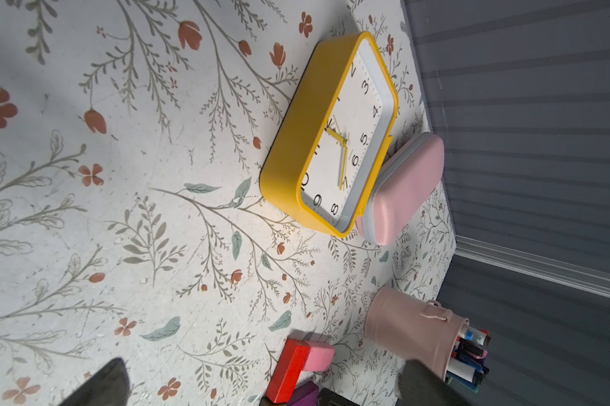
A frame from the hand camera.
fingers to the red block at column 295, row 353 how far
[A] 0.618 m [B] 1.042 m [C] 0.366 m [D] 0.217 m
[D] 0.217 m
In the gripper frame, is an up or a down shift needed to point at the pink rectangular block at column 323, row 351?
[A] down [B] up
[A] down
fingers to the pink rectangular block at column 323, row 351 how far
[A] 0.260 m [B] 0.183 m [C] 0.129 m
[A] 0.260 m
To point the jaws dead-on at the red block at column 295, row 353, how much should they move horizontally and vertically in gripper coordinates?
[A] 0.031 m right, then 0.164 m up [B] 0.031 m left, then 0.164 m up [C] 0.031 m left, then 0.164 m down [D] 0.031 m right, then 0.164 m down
[D] 0.031 m right, then 0.164 m down
